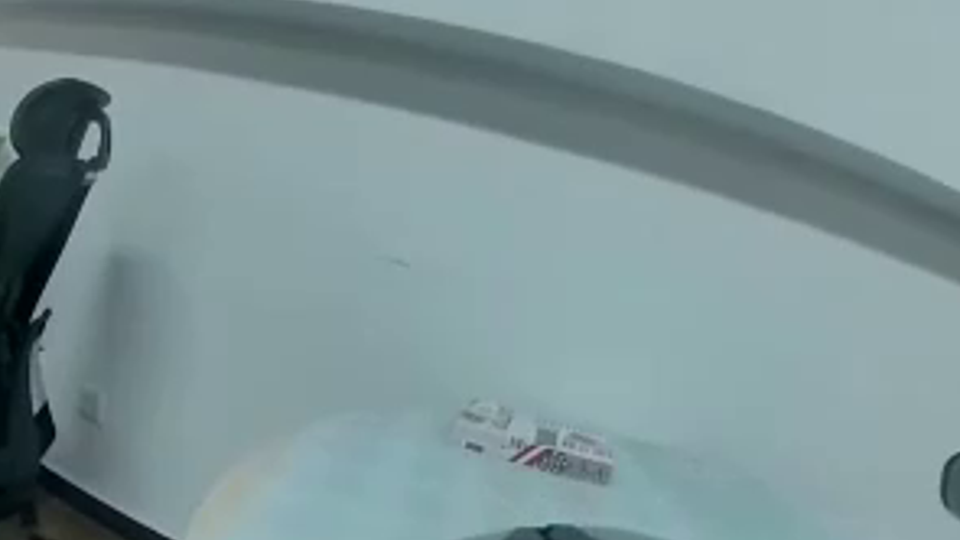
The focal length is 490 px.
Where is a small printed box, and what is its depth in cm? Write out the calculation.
Location: (496, 434)
Edges: (458, 420), (614, 466)
Apparent size = √((614 − 458)² + (466 − 420)²) = 163 px
Actual size ≈ 25.2 cm
Depth = focal length × actual size / apparent size = 490 × 25.2 / 163 = 75.8 cm
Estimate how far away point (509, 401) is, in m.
1.067
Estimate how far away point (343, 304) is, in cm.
108.1
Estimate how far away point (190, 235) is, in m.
1.096
